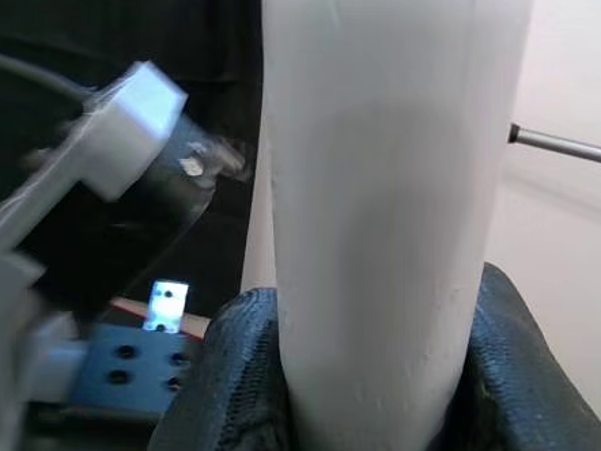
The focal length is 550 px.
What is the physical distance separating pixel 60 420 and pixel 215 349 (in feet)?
0.298

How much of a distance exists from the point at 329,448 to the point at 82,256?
75mm

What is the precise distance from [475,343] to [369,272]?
0.069 feet

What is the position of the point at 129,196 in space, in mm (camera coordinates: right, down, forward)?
(-35, -6, 113)

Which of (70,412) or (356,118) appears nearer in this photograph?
(356,118)

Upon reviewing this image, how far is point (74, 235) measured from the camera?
0.377ft

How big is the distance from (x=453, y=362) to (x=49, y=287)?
0.092 meters

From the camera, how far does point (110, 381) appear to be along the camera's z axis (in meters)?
0.153

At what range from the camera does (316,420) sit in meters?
0.065

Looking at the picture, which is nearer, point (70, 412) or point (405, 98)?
point (405, 98)

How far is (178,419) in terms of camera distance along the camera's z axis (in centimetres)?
6.3

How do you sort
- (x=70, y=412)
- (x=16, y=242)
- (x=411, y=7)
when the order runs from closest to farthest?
1. (x=411, y=7)
2. (x=16, y=242)
3. (x=70, y=412)

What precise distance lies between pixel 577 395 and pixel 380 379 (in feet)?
0.076

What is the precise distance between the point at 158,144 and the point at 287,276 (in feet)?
0.204

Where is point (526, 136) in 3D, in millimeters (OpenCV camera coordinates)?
(293, -116, 713)

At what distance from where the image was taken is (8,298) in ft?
0.380

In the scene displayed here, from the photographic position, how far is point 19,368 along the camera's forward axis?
4.96 inches

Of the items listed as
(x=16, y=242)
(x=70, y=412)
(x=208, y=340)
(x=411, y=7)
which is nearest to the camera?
(x=411, y=7)

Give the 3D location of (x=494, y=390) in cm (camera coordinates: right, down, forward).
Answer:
(2.1, 1.8, 6.1)

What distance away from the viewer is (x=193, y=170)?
4.71 inches

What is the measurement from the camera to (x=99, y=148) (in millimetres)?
107

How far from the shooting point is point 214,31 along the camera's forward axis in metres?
0.682

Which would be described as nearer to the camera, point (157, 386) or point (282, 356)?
point (282, 356)
